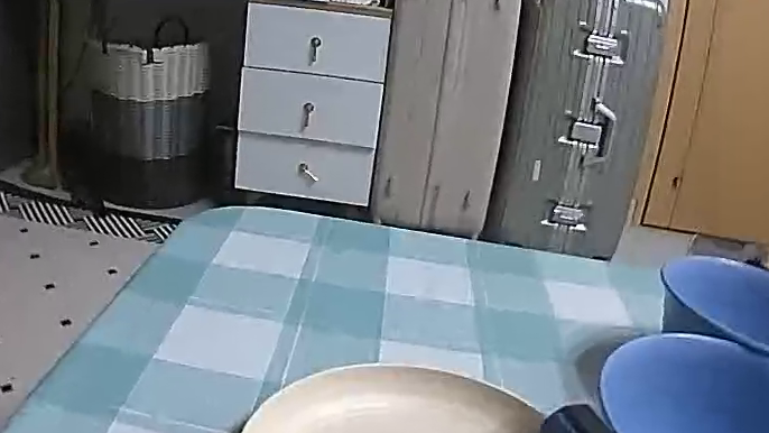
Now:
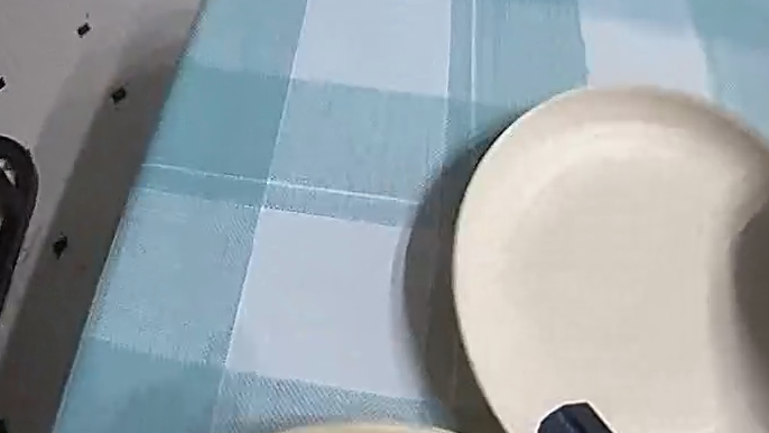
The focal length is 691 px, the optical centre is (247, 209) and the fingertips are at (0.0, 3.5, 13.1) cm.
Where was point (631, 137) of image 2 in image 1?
[402, 400]
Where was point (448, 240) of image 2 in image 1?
out of view
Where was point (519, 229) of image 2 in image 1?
out of view
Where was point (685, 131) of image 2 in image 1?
[448, 396]
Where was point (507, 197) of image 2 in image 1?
[291, 425]
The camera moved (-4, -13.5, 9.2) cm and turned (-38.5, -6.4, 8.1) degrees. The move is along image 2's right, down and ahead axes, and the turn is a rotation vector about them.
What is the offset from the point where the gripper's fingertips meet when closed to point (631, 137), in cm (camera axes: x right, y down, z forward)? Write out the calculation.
In image 1: (402, 400)
Lens distortion: too large to triangulate
Depth by eye ≈ 27.6 cm
Right of the camera ≈ 17.4 cm
Down from the camera ≈ -3.2 cm
Offset = (right, down, depth) - fingertips = (17.4, -3.2, 27.6) - (0.0, 3.5, 13.1) = (17.4, -6.7, 14.5) cm
Would the fingertips close on that exact spot? no
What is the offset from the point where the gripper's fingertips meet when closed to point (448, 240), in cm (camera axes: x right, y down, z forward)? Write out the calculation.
In image 1: out of view, so can't triangulate
Depth by eye ≈ 27.4 cm
Right of the camera ≈ 8.3 cm
Down from the camera ≈ 1.3 cm
Offset = (right, down, depth) - fingertips = (8.3, 1.3, 27.4) - (0.0, 3.5, 13.1) = (8.3, -2.2, 14.3) cm
Would the fingertips close on that exact spot? no
